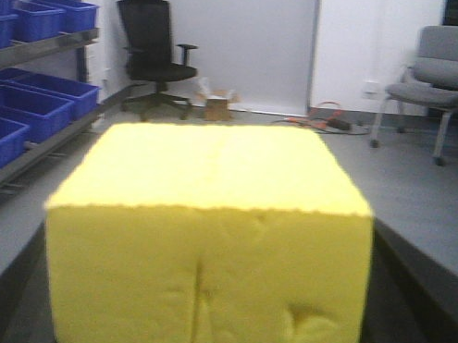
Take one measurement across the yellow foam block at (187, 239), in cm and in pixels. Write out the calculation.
Real size ≈ 5.2 cm
Endpoints: (45, 239), (371, 239)
Size in pixels = 371 - 45 = 326 px
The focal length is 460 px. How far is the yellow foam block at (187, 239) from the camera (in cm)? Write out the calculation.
Depth = focal length * real size / size in pixels = 460 * 5.2 / 326 = 7.3 cm
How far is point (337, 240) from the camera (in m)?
0.074
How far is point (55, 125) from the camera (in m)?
2.606
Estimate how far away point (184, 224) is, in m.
0.072
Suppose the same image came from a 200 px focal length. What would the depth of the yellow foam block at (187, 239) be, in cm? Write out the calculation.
Depth = focal length * real size / size in pixels = 200 * 5.2 / 326 = 3.2 cm
